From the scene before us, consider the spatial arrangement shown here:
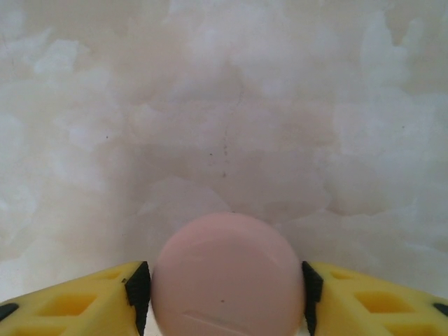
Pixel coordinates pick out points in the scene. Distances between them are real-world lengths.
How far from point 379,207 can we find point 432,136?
0.031 metres

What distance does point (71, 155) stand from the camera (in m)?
0.110

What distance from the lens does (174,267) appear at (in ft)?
0.280

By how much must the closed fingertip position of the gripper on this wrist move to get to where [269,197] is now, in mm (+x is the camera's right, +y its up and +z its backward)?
(16, 26, -7)

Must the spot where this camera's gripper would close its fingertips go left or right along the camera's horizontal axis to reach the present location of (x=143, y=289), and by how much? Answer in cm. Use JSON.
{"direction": "left", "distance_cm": 2.6}

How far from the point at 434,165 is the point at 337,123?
0.036 metres

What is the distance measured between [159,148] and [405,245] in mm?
95

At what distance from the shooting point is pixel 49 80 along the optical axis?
113 mm

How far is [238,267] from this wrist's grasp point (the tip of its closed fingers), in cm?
1.3

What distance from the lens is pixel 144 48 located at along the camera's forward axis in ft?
0.357

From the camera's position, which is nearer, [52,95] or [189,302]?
[189,302]

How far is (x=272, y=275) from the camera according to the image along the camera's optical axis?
0.083 m

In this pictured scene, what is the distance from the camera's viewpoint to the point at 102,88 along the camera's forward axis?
0.110 m

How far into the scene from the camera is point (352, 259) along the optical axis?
0.096 metres

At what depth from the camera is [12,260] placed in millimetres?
111

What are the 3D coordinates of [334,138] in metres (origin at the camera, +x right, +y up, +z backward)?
(0.040, 0.012, -0.099)

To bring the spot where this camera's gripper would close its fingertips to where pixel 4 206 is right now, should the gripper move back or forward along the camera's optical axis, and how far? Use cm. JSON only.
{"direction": "forward", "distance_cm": 1.9}

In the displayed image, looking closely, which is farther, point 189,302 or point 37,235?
point 37,235

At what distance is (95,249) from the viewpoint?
107 millimetres

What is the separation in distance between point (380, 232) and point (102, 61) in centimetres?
12.4

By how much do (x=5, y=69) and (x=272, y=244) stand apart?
13.0 centimetres

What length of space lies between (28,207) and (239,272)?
0.091 meters

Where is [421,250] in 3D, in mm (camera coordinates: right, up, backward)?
(68, -28, -94)

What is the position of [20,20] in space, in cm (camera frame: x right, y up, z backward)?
(-8.7, 6.4, -11.6)
